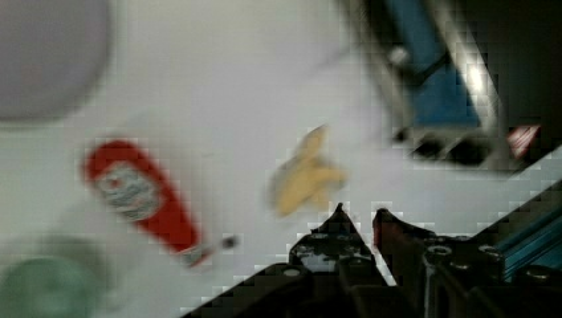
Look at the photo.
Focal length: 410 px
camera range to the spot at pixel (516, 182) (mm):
550
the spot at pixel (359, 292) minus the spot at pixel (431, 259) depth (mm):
-35
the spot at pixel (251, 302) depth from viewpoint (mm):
95
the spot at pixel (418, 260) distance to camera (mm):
133
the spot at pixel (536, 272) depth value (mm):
111
